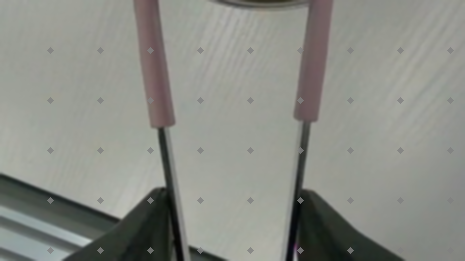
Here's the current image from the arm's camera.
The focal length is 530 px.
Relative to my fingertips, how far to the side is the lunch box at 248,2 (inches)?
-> Right: 0.2 inches.
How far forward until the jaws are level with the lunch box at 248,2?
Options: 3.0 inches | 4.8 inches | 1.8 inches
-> 3.0 inches
